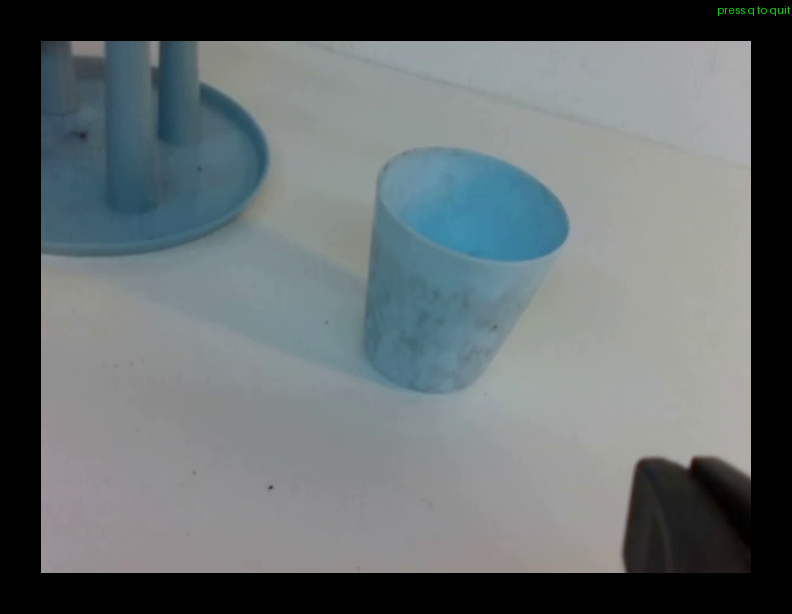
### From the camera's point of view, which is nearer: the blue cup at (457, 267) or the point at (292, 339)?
the blue cup at (457, 267)

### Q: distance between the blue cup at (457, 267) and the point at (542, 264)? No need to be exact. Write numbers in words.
four centimetres

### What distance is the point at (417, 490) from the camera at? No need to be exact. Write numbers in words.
twenty-nine centimetres

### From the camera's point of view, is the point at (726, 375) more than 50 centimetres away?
no

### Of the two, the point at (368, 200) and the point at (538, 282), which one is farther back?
the point at (368, 200)

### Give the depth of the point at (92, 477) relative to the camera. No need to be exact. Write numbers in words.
twenty-six centimetres

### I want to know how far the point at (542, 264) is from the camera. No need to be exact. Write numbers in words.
twenty-eight centimetres

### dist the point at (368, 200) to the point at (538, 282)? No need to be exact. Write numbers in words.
seventeen centimetres

